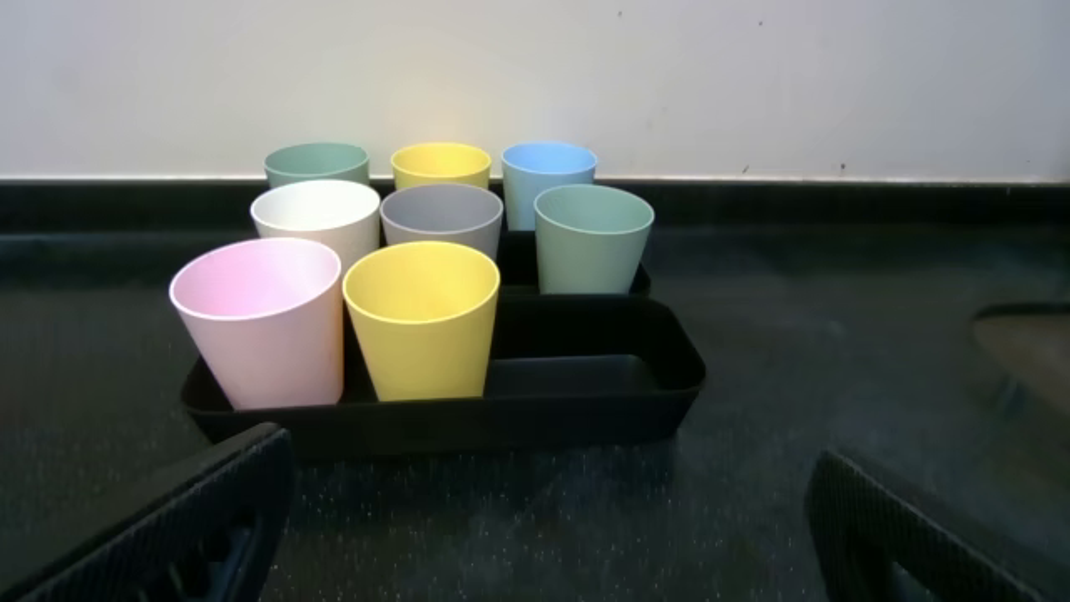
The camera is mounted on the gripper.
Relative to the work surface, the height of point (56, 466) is 0.0 cm.
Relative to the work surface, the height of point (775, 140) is 8.6 cm.
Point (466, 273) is 7.7 cm above the work surface.
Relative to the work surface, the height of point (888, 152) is 7.5 cm.
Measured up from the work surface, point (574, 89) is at 12.7 cm.
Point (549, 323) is 3.1 cm above the work surface.
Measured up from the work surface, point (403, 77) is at 13.5 cm.
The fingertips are 13.9 cm off the work surface.
